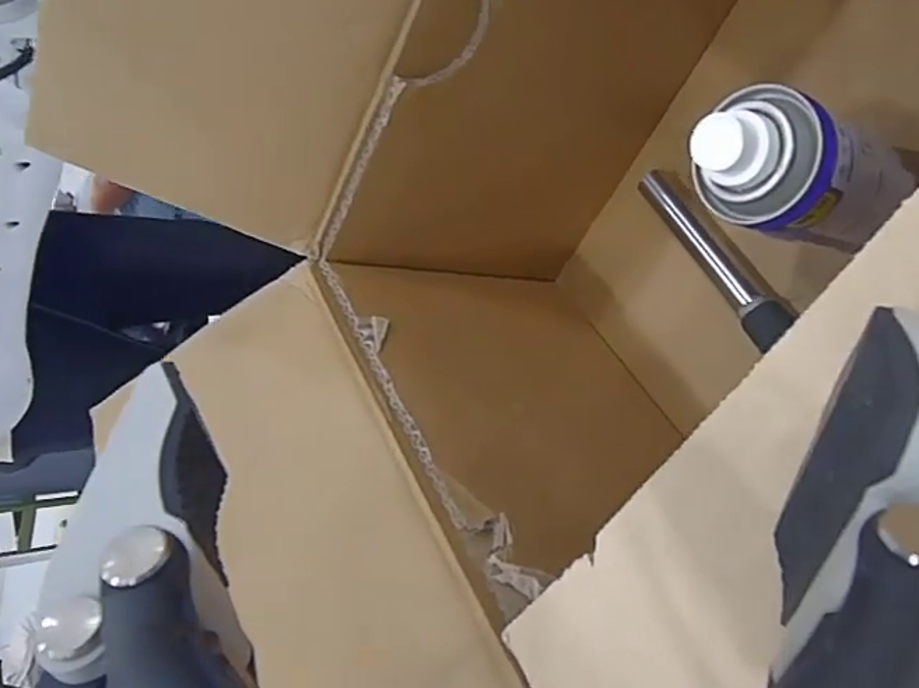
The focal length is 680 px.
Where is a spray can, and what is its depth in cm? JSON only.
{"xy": [775, 162], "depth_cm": 18.6}
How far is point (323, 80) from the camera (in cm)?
26.4
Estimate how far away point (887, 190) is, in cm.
21.9
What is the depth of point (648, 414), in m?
0.336
